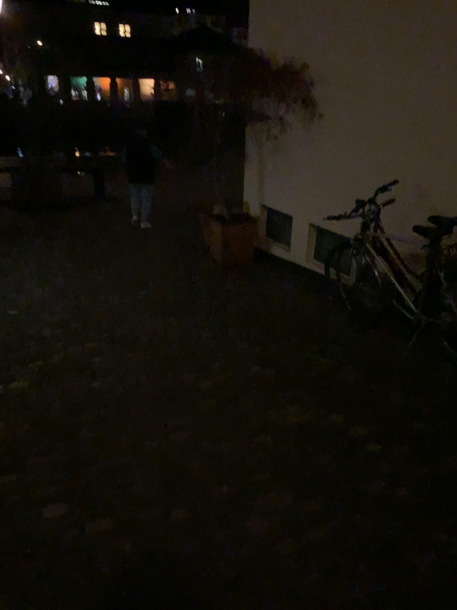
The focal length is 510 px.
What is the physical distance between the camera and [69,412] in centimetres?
271

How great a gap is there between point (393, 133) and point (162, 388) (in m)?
2.71

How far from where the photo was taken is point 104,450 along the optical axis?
237cm

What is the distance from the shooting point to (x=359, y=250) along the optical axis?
13.3ft

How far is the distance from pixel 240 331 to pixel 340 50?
2.71 meters

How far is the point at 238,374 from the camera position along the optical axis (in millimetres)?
3223

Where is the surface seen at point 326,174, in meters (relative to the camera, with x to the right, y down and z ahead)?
(0.96, -1.21, 4.94)

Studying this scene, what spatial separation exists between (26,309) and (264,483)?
2.97 meters

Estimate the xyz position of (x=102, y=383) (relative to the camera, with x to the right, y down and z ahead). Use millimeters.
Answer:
(-757, 515, 3057)

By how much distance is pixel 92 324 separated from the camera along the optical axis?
408cm

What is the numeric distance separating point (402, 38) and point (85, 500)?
3.81 meters

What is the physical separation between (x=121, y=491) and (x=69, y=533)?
11.2 inches

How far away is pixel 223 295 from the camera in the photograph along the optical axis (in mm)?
4957

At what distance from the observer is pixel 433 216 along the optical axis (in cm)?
332

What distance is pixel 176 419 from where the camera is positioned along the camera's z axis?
267 cm

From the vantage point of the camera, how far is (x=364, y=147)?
4367 millimetres

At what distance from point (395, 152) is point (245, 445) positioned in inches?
108

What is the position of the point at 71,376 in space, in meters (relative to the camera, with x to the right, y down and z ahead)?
(-0.97, 0.49, 3.14)
